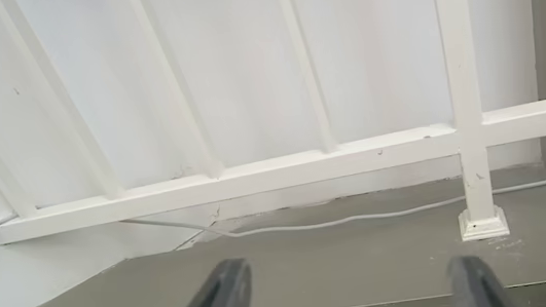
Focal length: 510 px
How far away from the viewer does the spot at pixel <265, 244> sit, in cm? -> about 95.4 cm
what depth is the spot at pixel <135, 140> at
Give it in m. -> about 1.071 m
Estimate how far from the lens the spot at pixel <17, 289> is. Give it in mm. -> about 1007 mm
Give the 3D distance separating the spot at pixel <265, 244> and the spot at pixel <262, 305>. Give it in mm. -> about 191 mm
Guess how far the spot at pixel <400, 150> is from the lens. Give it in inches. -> about 28.4 in
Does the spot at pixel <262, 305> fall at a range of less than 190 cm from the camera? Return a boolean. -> true
